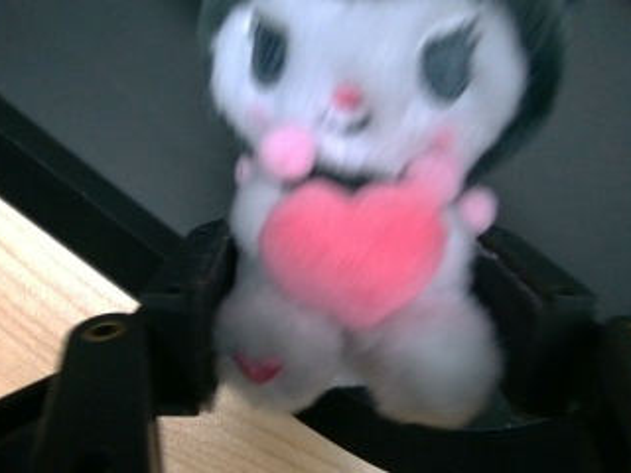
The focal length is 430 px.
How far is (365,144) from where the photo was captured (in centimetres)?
7.4

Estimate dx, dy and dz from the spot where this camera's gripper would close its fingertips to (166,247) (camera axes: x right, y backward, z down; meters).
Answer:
(-0.051, -0.012, -0.003)

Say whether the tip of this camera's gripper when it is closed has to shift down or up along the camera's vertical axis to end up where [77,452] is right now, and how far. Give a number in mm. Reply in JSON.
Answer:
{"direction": "down", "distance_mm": 16}

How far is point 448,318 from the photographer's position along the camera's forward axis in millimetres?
74

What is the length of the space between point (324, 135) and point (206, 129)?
0.060 metres

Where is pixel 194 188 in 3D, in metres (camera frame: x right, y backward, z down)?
(-0.035, -0.124, -0.014)

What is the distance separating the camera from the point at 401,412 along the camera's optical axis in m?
0.074

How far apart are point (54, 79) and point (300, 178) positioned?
0.297 ft

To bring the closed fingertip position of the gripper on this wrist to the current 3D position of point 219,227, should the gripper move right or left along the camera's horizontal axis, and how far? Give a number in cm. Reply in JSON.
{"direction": "left", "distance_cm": 2.8}

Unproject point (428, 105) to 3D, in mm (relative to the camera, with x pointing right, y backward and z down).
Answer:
(19, -72, -22)

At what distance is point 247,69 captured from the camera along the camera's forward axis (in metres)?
0.073

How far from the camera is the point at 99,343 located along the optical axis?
6.1 centimetres

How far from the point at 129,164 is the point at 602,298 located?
14.5 centimetres

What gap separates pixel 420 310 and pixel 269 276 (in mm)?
27

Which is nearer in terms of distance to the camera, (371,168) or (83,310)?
(371,168)

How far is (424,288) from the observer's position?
7.4 centimetres

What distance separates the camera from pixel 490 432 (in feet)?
0.433

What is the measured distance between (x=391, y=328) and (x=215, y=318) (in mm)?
31

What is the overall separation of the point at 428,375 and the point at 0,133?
13.0 cm

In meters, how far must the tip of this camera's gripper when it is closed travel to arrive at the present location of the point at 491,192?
0.049

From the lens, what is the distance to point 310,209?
0.072 m

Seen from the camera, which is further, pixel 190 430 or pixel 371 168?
pixel 190 430

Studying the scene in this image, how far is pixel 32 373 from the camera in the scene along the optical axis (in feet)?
0.418

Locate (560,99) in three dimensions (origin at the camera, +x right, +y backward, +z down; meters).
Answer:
(0.070, -0.123, -0.039)

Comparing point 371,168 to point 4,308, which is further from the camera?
point 4,308
